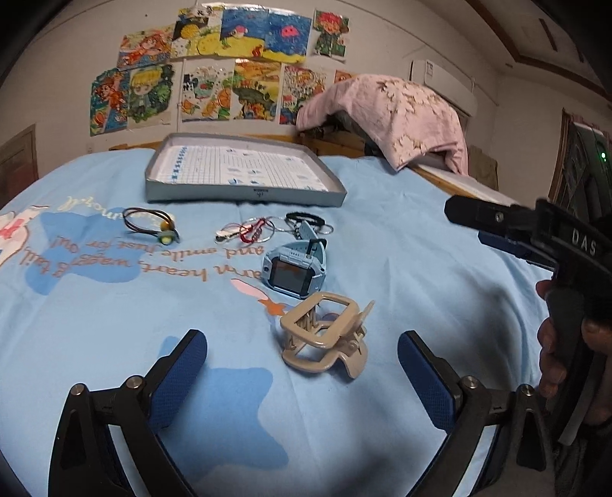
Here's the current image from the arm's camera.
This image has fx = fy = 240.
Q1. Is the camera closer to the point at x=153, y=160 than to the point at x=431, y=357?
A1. no

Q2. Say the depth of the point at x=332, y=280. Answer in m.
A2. 0.221 m

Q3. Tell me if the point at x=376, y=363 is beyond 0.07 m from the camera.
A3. yes

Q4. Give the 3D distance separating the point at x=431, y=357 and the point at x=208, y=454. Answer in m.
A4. 0.112 m

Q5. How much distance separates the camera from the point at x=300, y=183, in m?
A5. 0.458 m

